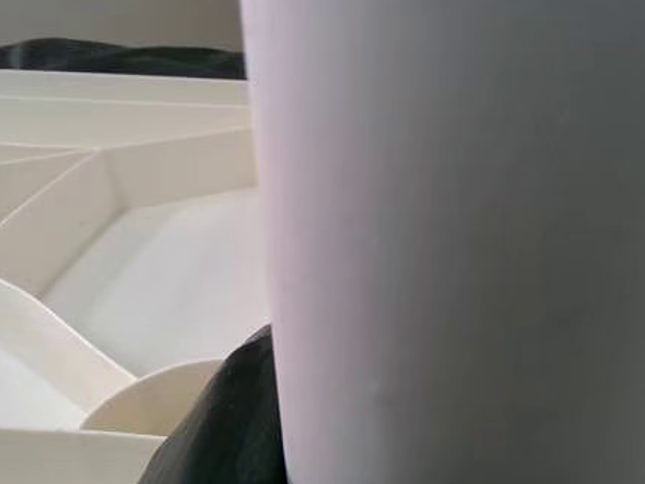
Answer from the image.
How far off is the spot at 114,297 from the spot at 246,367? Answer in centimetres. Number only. 17.1
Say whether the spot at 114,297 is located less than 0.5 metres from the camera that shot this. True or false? true
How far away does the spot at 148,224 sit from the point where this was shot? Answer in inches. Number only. 11.0
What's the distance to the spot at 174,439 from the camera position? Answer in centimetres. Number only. 6.4
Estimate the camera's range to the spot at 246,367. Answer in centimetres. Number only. 7.0
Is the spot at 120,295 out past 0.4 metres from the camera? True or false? false
